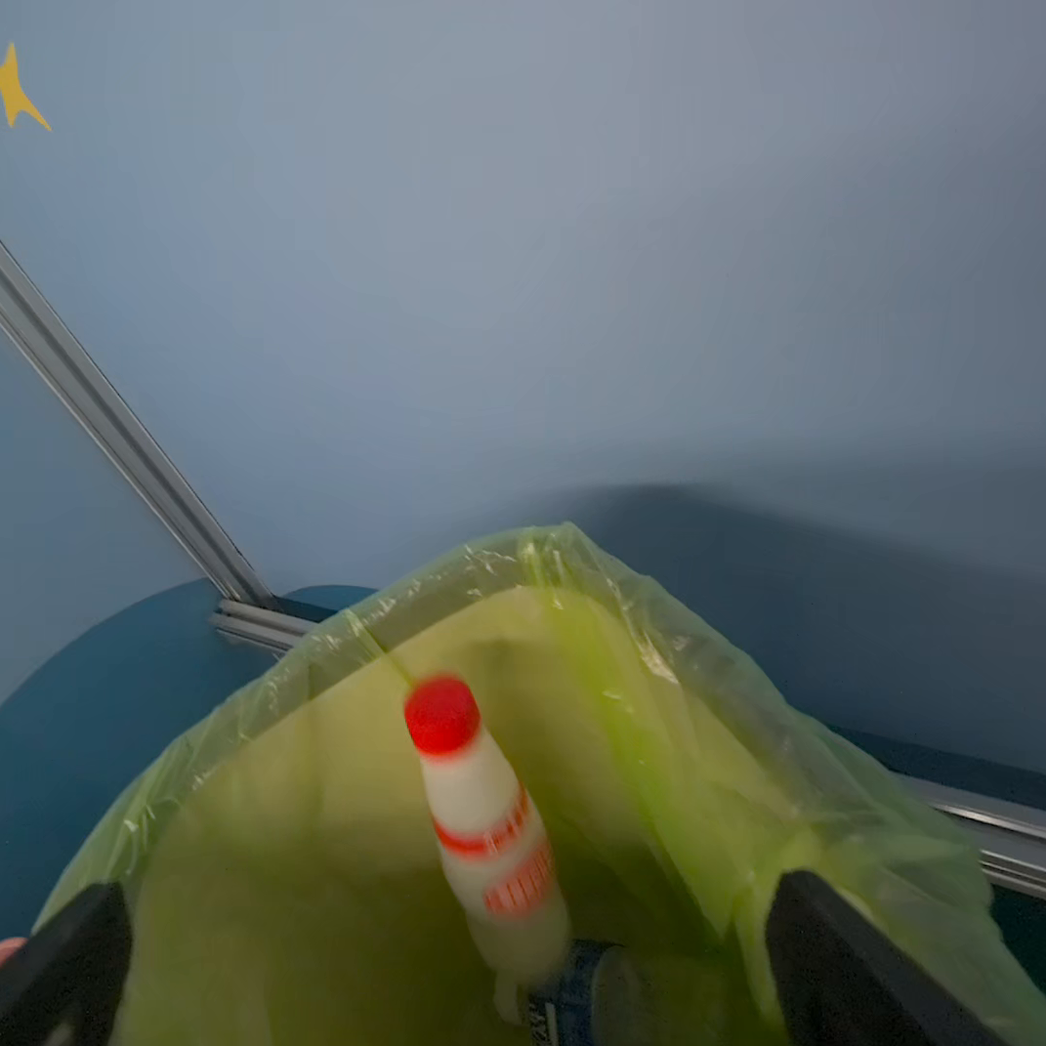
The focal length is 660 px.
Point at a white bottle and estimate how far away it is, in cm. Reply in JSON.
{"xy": [488, 823], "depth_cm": 27.9}
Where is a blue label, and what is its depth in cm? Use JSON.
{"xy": [560, 1007], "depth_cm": 32.8}
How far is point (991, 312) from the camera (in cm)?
21.8
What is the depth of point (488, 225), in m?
0.288
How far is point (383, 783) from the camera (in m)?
0.321
